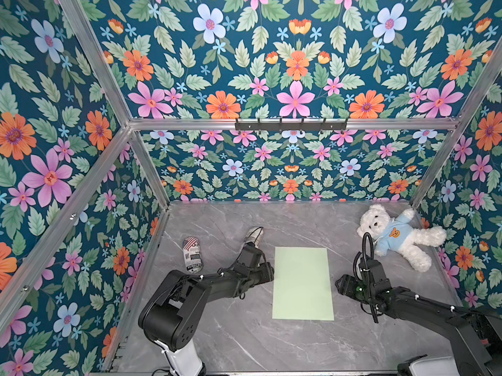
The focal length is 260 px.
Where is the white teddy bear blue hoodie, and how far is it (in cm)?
(387, 232), 102.9 cm
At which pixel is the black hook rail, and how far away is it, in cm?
(324, 126), 93.1 cm
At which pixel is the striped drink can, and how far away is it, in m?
(193, 261), 0.990 m
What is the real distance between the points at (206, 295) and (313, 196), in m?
0.839
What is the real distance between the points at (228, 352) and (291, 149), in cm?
77.4
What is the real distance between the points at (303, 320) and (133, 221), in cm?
74.9
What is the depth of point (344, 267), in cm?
101.1
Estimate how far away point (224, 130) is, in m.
0.986
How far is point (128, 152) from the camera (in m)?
0.989
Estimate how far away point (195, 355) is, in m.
0.619
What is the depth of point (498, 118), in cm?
80.3
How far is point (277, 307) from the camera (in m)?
0.914
